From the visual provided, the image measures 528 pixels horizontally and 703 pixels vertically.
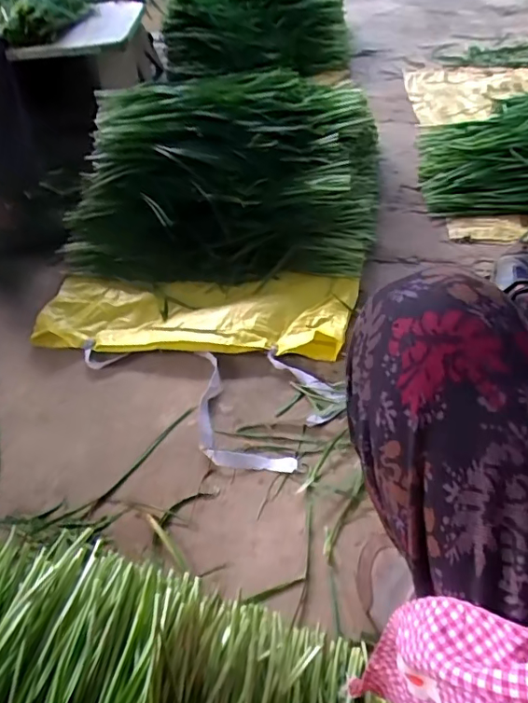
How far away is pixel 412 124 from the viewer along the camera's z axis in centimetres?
137.2

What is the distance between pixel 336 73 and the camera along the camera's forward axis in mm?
1551

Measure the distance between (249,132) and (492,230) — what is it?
0.509 m

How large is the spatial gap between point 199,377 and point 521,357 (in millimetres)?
575

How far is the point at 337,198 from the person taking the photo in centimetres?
92.8

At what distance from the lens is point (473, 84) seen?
5.116 ft

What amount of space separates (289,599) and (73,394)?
44.6cm

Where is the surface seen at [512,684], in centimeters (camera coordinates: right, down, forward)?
(10.8, 14.5, 22.7)

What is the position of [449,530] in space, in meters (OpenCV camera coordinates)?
(0.098, 0.095, 0.277)

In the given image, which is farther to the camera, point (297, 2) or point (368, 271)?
point (297, 2)

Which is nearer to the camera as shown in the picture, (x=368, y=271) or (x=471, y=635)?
(x=471, y=635)

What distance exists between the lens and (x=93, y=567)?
44.4 centimetres

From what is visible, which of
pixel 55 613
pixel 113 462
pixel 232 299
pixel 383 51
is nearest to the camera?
pixel 55 613

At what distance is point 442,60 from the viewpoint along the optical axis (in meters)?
1.685

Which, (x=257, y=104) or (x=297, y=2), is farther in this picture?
(x=297, y=2)

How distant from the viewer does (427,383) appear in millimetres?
288

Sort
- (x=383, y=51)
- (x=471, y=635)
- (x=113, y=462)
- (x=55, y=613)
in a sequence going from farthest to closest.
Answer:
1. (x=383, y=51)
2. (x=113, y=462)
3. (x=55, y=613)
4. (x=471, y=635)

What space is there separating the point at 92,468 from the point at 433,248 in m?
0.730

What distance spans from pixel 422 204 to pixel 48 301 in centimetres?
77.1

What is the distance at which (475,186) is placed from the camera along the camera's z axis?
43.31 inches

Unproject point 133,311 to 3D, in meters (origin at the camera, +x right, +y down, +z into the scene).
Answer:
(-0.224, -0.068, 0.898)

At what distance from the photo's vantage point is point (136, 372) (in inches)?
32.66

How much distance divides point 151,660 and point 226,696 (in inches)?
3.01
